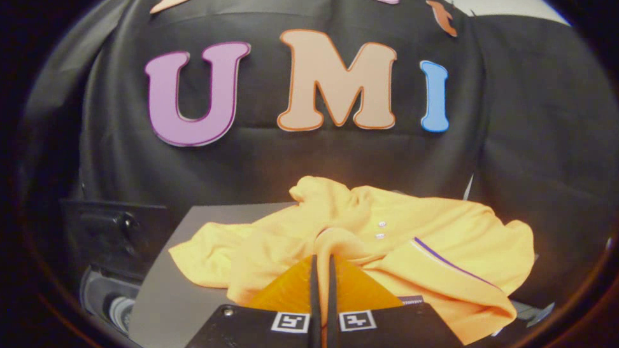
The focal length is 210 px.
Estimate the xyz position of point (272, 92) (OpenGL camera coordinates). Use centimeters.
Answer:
(-9.5, 22.8, -47.2)

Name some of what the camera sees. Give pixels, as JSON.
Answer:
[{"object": "dark washing machine", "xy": [113, 267]}, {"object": "grey bench", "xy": [170, 305]}, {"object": "orange shirt", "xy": [425, 242]}]

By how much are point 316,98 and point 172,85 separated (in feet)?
1.289

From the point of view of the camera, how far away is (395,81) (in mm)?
518

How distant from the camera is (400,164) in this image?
1.977 feet

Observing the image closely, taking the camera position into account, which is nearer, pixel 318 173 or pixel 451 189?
pixel 318 173

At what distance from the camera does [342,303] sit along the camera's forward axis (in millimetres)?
79

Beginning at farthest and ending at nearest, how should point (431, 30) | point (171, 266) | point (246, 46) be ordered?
point (431, 30) > point (246, 46) > point (171, 266)

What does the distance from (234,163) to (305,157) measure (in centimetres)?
18.5

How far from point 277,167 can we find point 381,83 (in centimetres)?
38.8

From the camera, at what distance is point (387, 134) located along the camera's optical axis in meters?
0.563

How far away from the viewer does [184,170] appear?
49.0cm

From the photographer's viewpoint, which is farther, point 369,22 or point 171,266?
point 369,22

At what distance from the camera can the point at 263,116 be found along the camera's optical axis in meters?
0.487

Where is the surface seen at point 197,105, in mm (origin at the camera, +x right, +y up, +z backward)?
(-288, 196, -451)

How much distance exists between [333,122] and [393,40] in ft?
1.239

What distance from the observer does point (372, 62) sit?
48.2cm

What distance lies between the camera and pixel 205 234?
18.7cm
